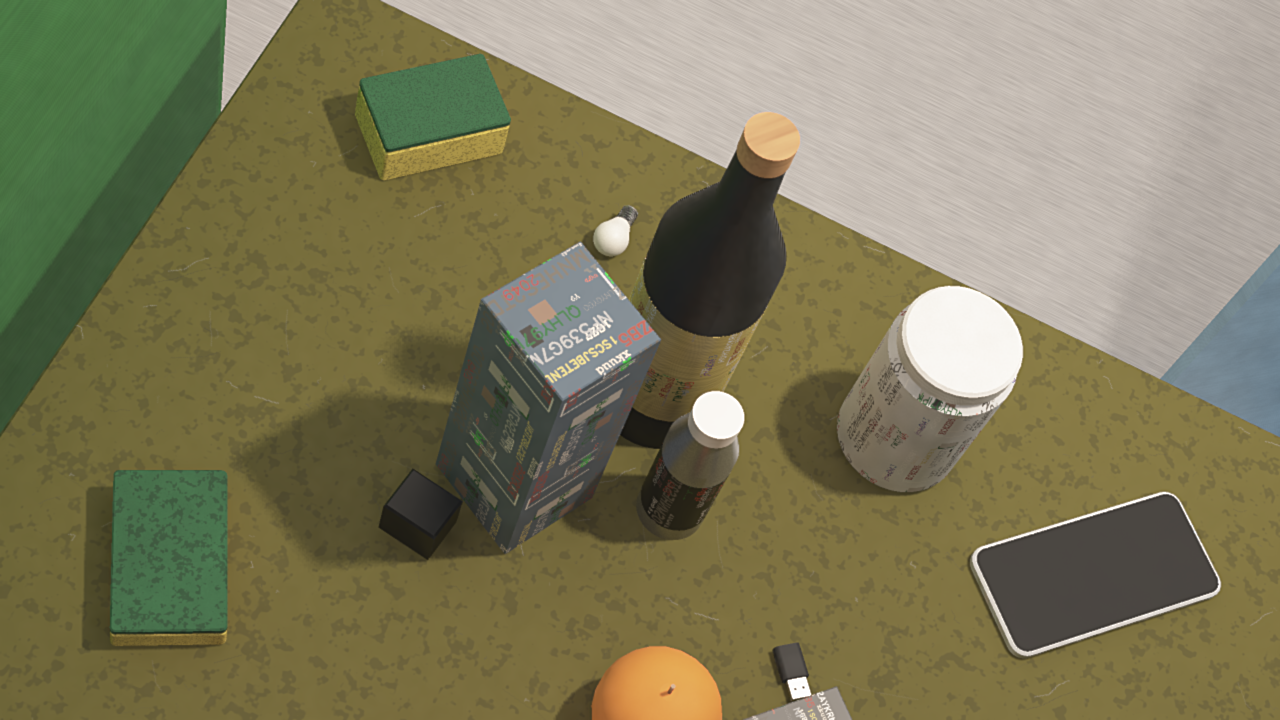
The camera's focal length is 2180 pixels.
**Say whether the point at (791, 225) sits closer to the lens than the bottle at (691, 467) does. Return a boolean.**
false

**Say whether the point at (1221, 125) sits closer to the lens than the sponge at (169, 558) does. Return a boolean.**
false

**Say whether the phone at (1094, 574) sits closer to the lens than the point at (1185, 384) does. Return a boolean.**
true

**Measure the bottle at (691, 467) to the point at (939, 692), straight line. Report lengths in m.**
0.22 metres

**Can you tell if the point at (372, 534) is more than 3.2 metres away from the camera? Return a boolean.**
false

